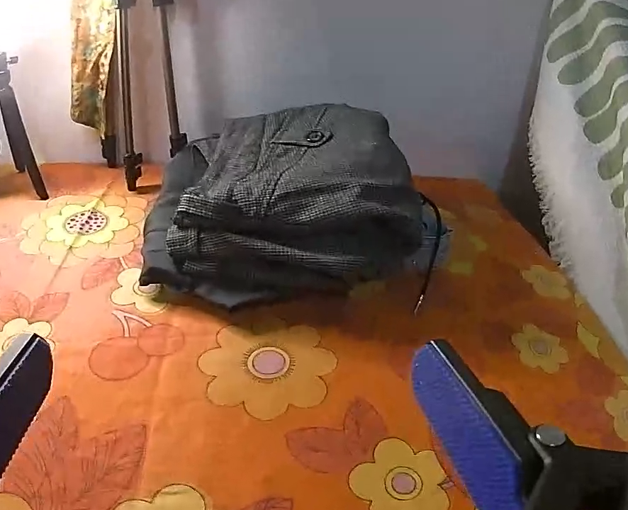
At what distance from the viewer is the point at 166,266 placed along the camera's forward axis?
0.362 metres

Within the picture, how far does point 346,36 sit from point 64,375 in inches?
20.34

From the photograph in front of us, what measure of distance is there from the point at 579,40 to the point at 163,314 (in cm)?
60.7

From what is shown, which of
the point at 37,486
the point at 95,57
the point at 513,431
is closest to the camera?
the point at 513,431

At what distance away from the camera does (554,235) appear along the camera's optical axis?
519mm

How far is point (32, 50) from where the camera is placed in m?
0.469

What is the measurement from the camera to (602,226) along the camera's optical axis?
1.508 feet

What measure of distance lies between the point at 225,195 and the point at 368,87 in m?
0.324

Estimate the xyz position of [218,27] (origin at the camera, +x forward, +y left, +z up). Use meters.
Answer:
(0.510, 0.116, 0.298)

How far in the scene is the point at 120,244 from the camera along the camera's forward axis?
431 millimetres

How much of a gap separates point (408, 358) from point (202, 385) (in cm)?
16.6

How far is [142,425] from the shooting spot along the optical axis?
0.871 feet

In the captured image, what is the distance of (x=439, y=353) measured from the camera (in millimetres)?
107

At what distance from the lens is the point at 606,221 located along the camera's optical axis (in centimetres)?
45.8

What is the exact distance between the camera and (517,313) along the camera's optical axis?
417 mm

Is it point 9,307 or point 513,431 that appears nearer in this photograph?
point 513,431

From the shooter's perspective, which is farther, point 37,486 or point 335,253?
point 335,253

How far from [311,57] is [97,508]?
55.5 cm

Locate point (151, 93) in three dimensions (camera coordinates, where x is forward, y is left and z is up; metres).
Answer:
(0.545, 0.219, 0.223)

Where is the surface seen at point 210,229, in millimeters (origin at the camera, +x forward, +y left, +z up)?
(361, 87, 22)

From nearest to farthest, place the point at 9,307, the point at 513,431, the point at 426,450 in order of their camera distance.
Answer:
the point at 513,431
the point at 426,450
the point at 9,307

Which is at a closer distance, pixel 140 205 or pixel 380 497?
pixel 380 497

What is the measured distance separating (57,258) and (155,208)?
118 mm
